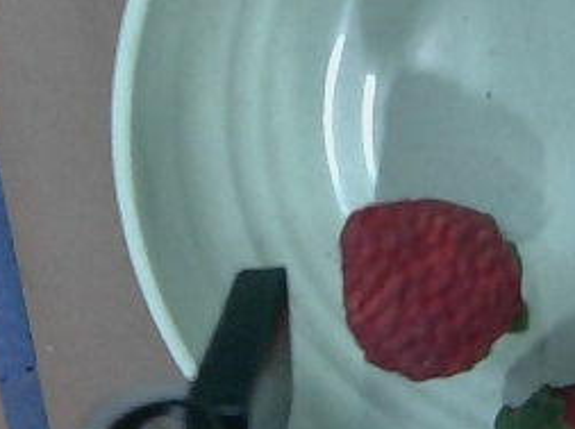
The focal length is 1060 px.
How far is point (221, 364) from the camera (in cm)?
12.4
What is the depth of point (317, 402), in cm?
20.6
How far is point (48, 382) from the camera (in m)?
0.233
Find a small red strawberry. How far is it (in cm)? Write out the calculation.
Location: (430, 264)
Edge pixels: (423, 200), (441, 374)
Apparent size = √((441 - 423)² + (374 - 200)²) = 175 px
True size ≈ 3.1 cm
Distance from the camera = focal length × true size / apparent size = 1060 × 3.1 / 175 = 18.8 cm
